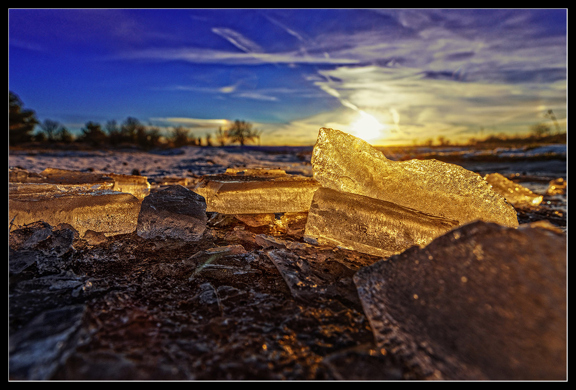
Between the point at (x=16, y=265) and the translucent ice block at pixel (x=407, y=180), the greater distance from the camera belongs to the translucent ice block at pixel (x=407, y=180).
Of the point at (x=338, y=228) and the point at (x=422, y=281), the one farther from the camera is the point at (x=338, y=228).
The distance separating the translucent ice block at pixel (x=407, y=180) and the point at (x=338, y=228) is roughly 12.4 centimeters.
In the real scene, the point at (x=16, y=265) and the point at (x=157, y=228) are separated by 16.9 centimeters, point to point.
The depth at the point at (x=157, y=228) is 50.3 centimeters.
